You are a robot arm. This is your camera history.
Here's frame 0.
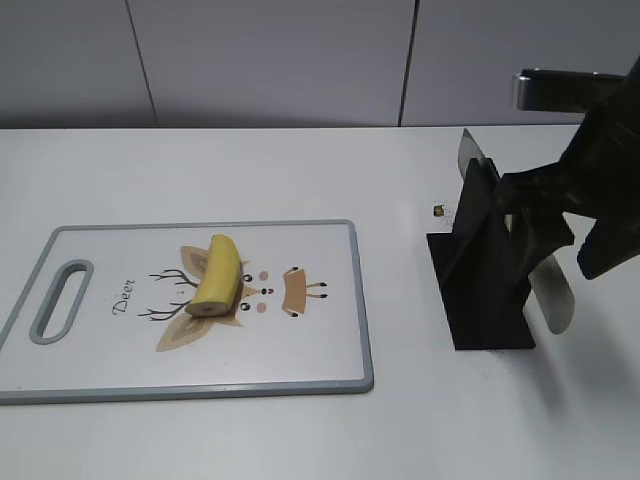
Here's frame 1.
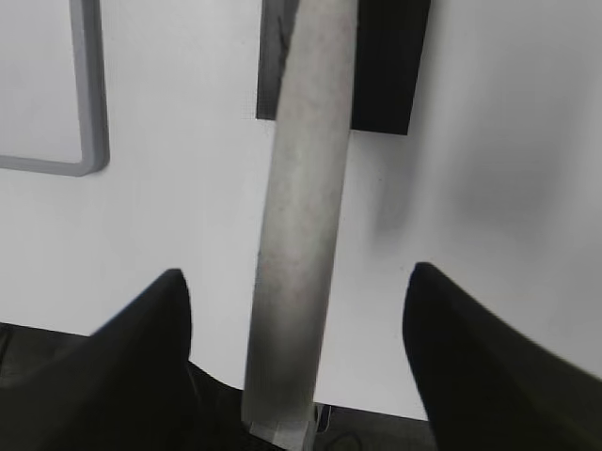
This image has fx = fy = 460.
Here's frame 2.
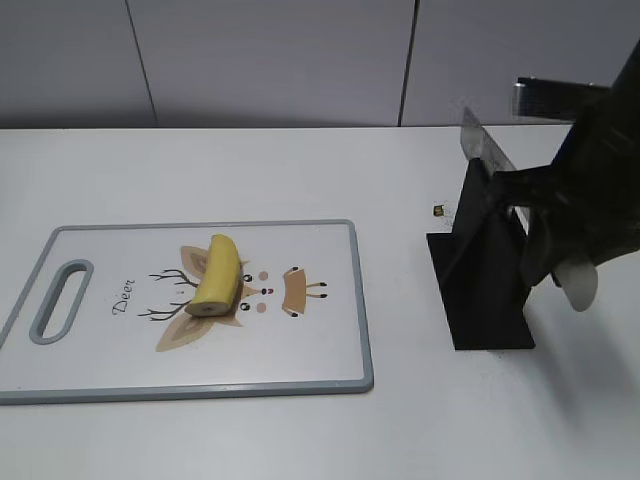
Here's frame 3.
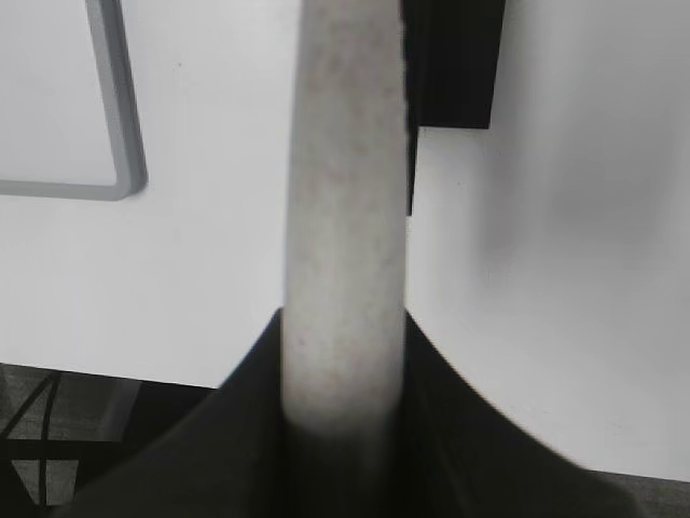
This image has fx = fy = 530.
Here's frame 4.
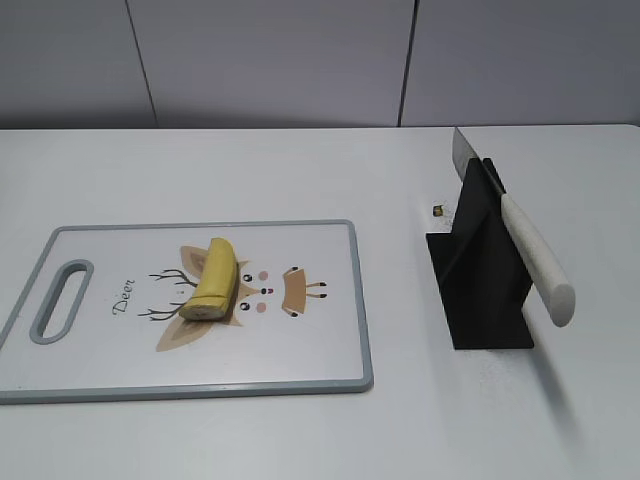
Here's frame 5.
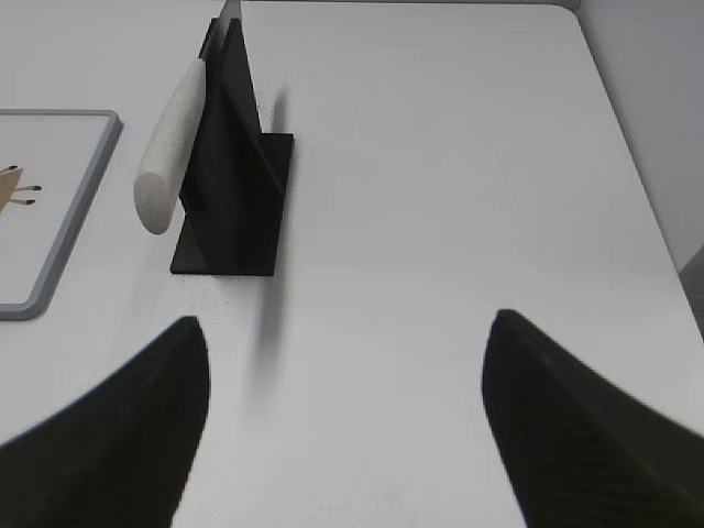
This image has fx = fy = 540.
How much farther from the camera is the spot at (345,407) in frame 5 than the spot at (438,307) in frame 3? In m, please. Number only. 0.080
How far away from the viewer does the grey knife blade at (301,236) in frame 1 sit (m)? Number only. 0.106
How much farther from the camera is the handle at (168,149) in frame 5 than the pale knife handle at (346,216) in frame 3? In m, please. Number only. 0.221
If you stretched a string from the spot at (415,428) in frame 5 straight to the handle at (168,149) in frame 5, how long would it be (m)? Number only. 0.223
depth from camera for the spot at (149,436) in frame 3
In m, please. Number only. 0.562
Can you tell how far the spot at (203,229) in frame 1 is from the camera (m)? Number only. 0.272
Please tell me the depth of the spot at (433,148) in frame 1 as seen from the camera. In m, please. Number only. 0.240
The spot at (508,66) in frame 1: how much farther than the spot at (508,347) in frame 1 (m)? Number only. 0.141
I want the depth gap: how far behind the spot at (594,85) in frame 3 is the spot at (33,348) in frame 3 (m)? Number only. 0.103
